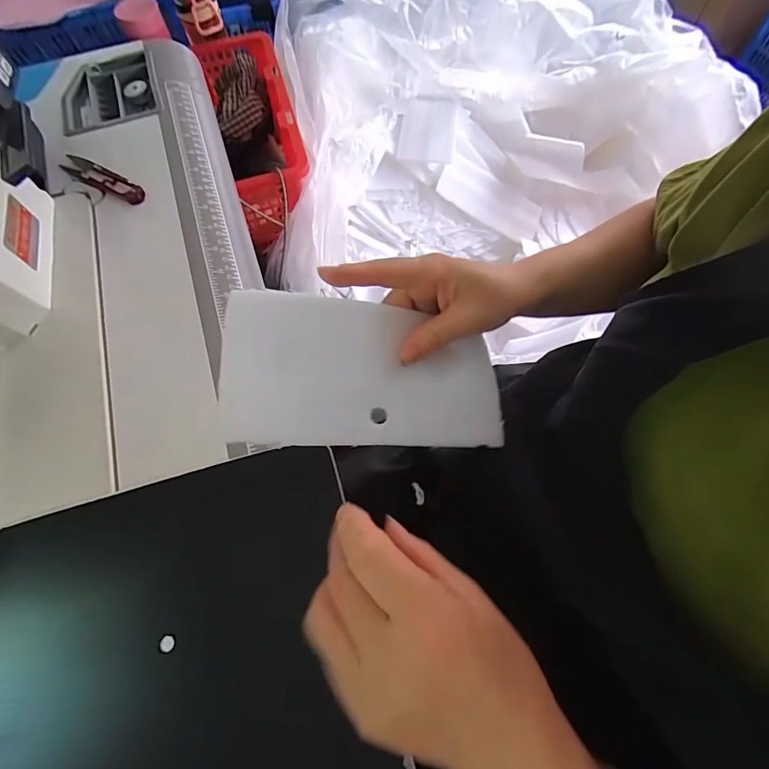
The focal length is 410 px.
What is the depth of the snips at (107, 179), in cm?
37.7
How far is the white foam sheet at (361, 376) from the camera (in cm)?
27.8
